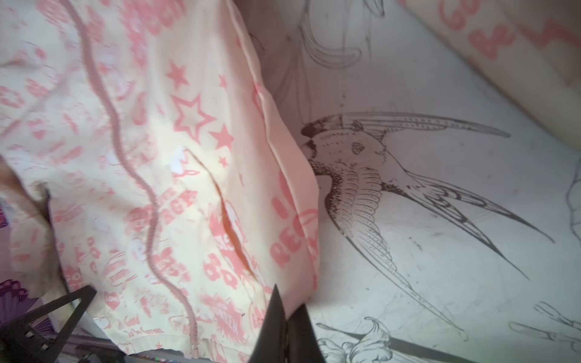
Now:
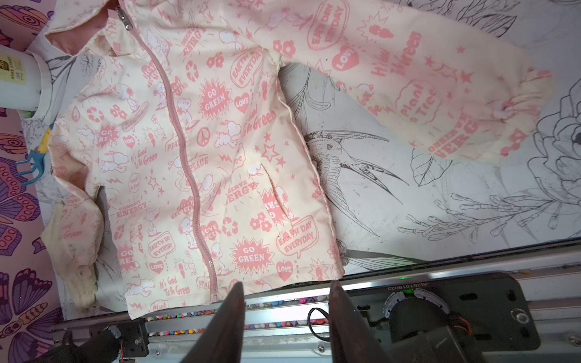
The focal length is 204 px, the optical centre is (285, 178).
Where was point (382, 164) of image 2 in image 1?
[483, 190]
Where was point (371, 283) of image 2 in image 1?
out of view
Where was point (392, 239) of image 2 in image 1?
[491, 340]
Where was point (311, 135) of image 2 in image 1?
[319, 124]
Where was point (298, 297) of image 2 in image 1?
out of view
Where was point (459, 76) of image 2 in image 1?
out of view
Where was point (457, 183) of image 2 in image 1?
out of view
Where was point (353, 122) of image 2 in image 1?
[416, 92]
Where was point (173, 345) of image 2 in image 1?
out of view
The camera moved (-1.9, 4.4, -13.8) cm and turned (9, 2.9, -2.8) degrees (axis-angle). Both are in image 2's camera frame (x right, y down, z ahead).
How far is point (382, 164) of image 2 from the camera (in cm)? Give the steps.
Match in image 1: (483, 190)
Lens distortion: small
Corrected for the turn = (483, 190) rotated by (-9, -2.9, 2.8) degrees = (467, 231)
Shift in x = 467 - 382 = 85 px
Pixels from centre = 467 - 285 = 182 px
Depth = (focal length * move right - pixels from centre * move ahead) / shift = (204 * (-1.9) - 182 * (-13.8)) / 85 = (-387.6 - (-2511.6)) / 85 = 2124 / 85 = 25.0 cm
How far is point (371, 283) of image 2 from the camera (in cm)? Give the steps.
Match in image 1: out of view, so can't triangulate
Depth by eye: about 25.8 cm
